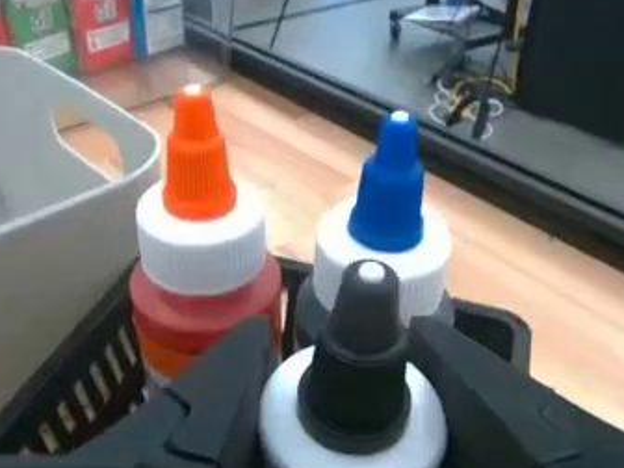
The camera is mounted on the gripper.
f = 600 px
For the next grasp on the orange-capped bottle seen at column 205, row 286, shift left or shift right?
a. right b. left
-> b
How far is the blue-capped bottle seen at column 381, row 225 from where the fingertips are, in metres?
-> 0.021 metres.
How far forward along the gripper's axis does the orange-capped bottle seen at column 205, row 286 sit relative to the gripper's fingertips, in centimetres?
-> 1.5 centimetres.
